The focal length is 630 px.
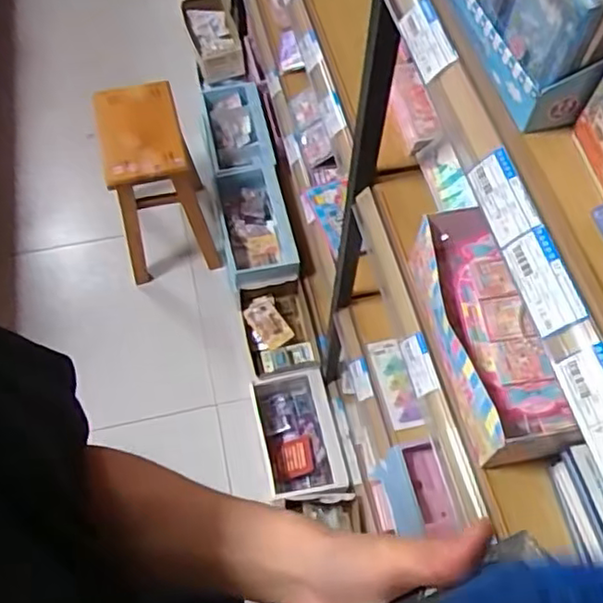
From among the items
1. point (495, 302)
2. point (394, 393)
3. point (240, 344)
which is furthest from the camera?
point (240, 344)

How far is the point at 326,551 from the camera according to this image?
1.176 feet

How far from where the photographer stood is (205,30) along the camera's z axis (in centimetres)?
221.0

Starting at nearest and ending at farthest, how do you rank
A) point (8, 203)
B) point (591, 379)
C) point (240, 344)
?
point (591, 379)
point (240, 344)
point (8, 203)

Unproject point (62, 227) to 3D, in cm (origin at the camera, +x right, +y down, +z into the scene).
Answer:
(-80.2, -25.0, 212.7)

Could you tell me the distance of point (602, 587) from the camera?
22.8 centimetres

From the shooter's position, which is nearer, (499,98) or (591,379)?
(591,379)

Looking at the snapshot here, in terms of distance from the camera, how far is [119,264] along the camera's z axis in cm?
190.2

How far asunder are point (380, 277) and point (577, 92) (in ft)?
2.63

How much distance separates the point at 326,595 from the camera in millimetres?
361

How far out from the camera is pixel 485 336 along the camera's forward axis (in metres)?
0.74

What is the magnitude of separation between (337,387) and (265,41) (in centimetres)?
113.0

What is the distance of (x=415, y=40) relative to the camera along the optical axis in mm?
615

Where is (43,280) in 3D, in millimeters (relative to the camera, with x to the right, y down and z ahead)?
(-778, -63, 1917)

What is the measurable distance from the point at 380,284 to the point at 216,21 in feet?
4.49

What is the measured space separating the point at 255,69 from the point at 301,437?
1181mm

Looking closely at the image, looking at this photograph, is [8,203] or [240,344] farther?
[8,203]

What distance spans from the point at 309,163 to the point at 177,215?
578 mm

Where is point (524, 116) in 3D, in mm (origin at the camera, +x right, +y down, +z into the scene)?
(181, -150, 515)

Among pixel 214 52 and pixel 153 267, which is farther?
pixel 214 52

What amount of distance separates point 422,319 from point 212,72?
164.5 centimetres

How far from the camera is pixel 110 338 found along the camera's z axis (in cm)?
186.9

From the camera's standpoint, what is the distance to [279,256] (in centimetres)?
174.1
